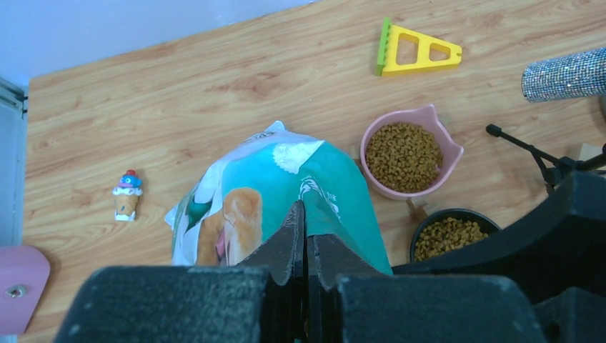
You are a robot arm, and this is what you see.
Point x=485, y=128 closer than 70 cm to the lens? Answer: yes
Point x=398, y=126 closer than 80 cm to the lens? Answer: yes
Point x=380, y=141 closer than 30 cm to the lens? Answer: no
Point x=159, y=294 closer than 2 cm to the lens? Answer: no
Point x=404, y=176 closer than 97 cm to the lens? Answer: yes
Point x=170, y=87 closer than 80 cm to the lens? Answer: yes
